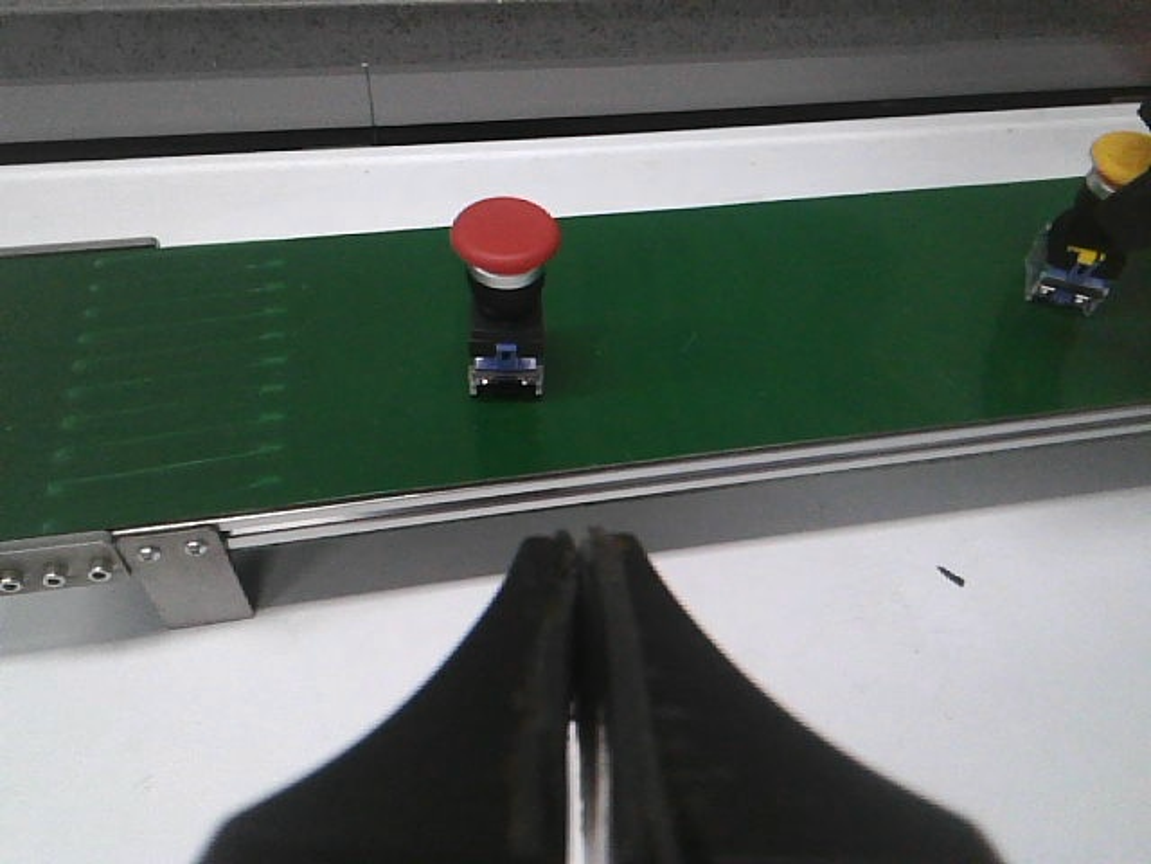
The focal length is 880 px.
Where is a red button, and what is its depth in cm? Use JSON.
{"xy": [506, 234], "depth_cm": 30.0}
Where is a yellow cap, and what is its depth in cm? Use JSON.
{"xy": [1121, 153], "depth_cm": 35.6}
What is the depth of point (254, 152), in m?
0.559
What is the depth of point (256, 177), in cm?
53.9
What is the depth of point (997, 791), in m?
0.337
